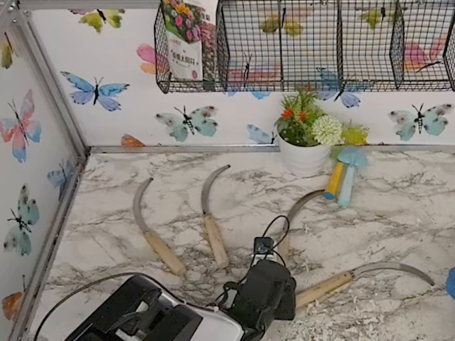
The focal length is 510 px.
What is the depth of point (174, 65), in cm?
96.4
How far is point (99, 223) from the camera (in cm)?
109.7
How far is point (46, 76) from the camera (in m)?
1.078
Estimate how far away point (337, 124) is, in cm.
105.6
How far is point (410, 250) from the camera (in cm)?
105.5
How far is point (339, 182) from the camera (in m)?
1.143
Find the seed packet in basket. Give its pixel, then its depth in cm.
(188, 15), 89.5 cm
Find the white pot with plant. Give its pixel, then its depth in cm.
(309, 136), 107.1 cm
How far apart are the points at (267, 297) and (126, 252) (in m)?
0.414
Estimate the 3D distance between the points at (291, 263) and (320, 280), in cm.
7.3
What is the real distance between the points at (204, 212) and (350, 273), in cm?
34.2
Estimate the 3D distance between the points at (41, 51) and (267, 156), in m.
0.522
